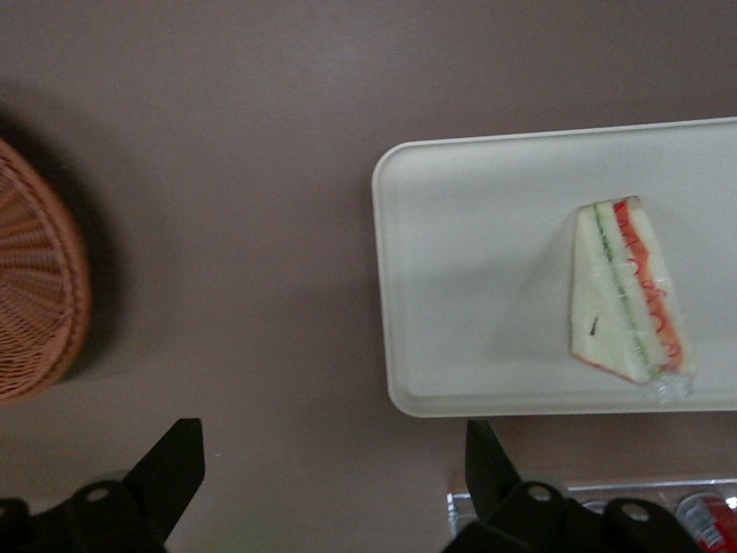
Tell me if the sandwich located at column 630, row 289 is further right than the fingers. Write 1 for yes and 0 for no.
1
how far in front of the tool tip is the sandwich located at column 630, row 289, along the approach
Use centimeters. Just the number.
17
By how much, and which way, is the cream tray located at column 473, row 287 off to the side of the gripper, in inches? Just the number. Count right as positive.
4
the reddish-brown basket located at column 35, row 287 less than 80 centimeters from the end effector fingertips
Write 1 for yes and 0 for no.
1
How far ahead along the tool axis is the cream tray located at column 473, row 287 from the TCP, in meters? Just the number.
0.24
